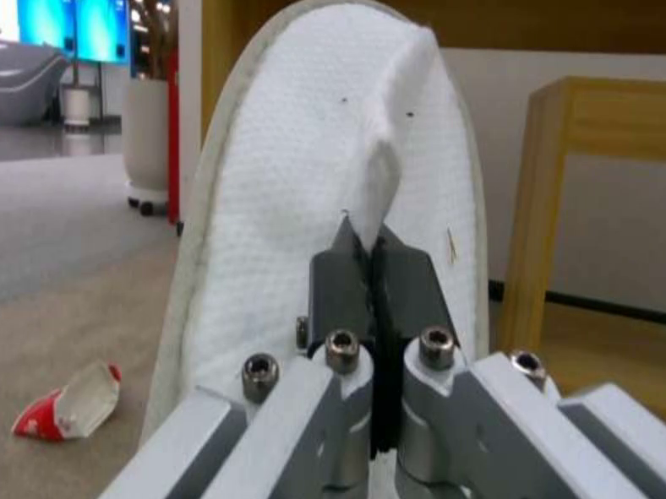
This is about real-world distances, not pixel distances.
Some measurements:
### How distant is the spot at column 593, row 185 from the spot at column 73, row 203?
About 2251 millimeters, straight-line.

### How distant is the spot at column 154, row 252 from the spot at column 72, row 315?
About 470 millimeters, straight-line.

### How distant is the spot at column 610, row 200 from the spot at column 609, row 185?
About 33 millimeters, straight-line.

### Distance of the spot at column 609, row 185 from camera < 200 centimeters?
yes

